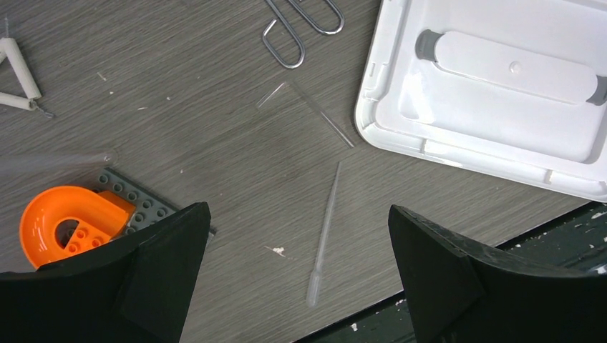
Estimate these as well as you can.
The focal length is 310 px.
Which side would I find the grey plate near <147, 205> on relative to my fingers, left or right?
left
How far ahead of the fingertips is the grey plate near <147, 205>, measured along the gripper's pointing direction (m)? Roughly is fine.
0.09
